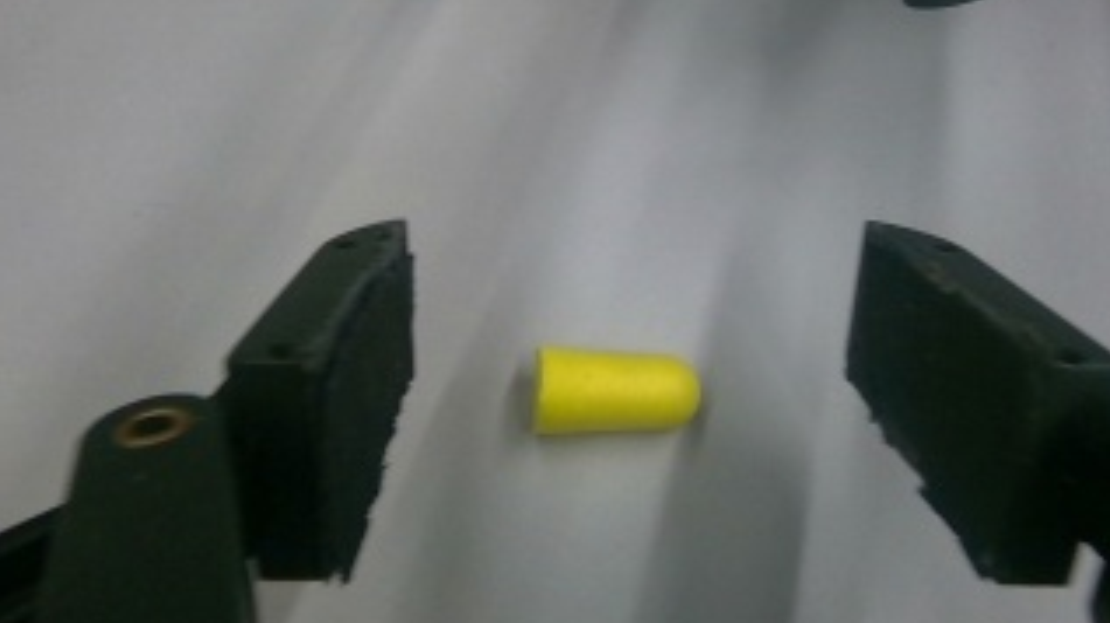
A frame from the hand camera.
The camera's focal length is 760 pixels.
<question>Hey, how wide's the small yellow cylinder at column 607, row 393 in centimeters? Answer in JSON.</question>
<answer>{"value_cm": 1.0}</answer>
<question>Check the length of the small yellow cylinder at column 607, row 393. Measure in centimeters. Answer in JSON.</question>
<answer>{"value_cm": 2.3}</answer>
